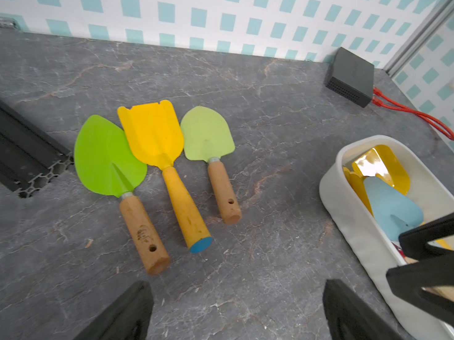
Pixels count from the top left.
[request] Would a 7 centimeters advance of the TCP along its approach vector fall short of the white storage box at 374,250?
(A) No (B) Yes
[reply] (B) Yes
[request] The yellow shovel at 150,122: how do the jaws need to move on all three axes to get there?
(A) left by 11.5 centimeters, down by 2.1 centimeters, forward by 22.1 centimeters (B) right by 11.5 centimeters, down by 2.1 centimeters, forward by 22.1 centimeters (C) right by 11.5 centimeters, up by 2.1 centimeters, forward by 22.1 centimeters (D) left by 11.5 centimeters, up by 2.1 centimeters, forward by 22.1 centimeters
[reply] (D) left by 11.5 centimeters, up by 2.1 centimeters, forward by 22.1 centimeters
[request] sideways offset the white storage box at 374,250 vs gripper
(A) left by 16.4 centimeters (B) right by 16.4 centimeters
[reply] (B) right by 16.4 centimeters
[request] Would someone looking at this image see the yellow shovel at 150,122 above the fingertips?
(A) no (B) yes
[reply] (B) yes
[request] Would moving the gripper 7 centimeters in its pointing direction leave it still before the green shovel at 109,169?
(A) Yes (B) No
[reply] (A) Yes
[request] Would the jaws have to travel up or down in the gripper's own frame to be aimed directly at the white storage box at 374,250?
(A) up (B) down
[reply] (B) down
